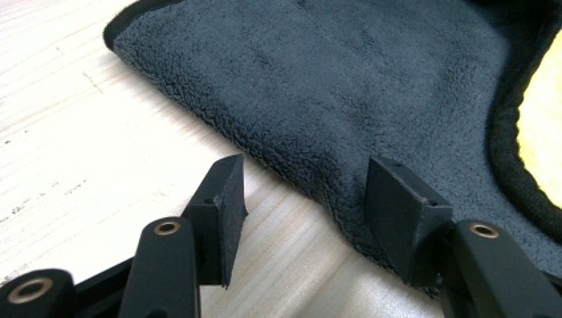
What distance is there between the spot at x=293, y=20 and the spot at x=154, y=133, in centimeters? 9.5
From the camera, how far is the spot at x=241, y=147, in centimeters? 12.2
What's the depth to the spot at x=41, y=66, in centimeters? 14.5
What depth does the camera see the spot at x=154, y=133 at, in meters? 0.127
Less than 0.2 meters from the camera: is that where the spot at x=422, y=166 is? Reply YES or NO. YES
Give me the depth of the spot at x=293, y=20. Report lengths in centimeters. 15.7
